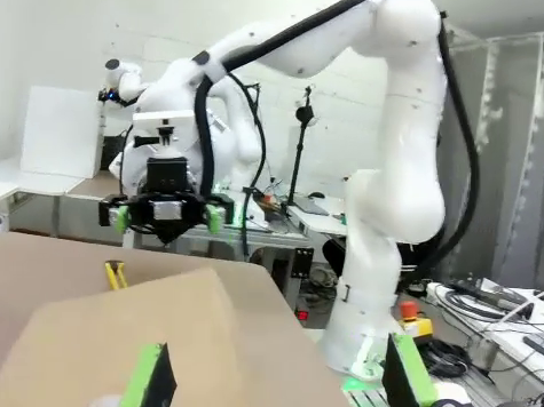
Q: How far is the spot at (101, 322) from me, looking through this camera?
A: About 34.0 centimeters
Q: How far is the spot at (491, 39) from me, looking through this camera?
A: About 307.5 centimeters
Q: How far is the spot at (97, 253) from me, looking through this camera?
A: About 75.6 centimeters
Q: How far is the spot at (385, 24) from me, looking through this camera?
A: About 59.4 centimeters
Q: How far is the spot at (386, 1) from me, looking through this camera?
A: About 57.9 centimeters
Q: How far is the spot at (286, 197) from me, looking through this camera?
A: About 248.1 centimeters
